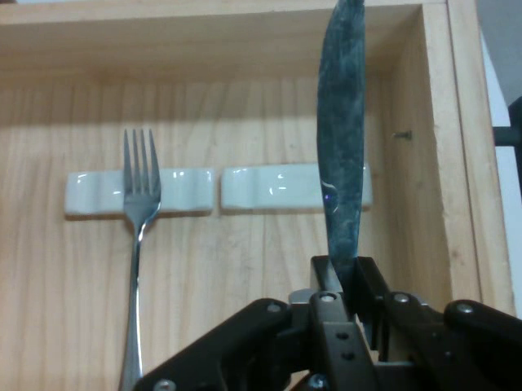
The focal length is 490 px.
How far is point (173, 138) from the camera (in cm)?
39.6
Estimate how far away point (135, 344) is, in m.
0.354
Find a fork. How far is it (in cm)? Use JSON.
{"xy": [140, 213], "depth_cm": 36.8}
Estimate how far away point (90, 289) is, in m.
0.368
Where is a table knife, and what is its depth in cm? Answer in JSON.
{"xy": [342, 147], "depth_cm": 17.1}
